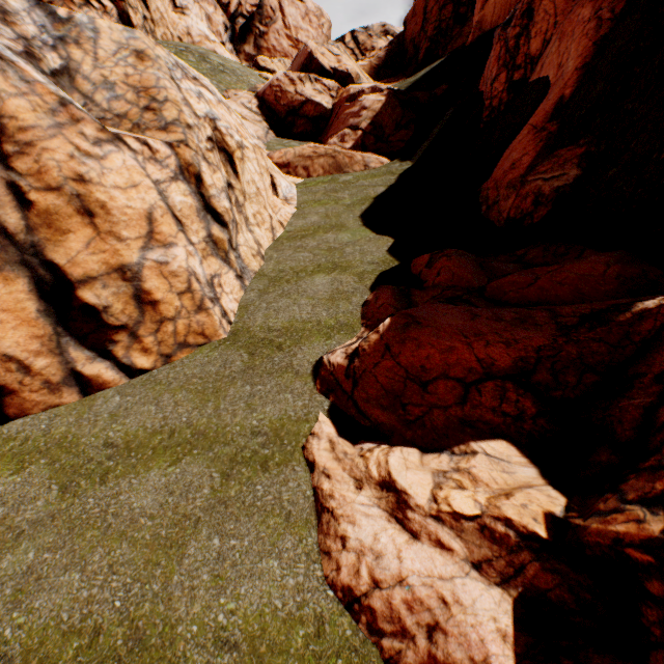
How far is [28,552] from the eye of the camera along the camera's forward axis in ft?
17.5

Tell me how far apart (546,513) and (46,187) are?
10.8 m

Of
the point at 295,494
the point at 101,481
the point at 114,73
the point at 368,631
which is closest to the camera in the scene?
the point at 368,631

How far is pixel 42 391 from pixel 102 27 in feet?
32.1

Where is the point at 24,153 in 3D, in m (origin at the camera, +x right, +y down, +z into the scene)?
(-6.39, -3.72, 6.89)

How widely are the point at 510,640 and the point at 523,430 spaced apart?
9.95 ft

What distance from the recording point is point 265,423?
22.0 ft

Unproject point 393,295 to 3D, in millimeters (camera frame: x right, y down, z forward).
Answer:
(1710, -1020, 9195)

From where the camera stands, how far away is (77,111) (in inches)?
293

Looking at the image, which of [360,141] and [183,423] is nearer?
[183,423]

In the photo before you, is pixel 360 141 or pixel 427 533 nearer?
pixel 427 533

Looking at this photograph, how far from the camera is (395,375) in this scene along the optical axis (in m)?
6.57

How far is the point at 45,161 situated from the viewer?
7.02 m

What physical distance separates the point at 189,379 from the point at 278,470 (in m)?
3.36

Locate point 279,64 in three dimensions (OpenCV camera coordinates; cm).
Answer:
(-839, -4280, 5319)

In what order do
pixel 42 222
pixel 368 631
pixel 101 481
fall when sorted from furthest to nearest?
pixel 42 222
pixel 101 481
pixel 368 631

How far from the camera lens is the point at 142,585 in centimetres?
480

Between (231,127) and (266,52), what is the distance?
220 ft

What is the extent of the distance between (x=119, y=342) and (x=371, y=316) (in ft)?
20.2

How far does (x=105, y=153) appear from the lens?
7699 mm

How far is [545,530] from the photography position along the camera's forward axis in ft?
14.1

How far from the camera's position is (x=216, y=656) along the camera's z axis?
4.17 meters

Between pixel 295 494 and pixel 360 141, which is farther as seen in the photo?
pixel 360 141
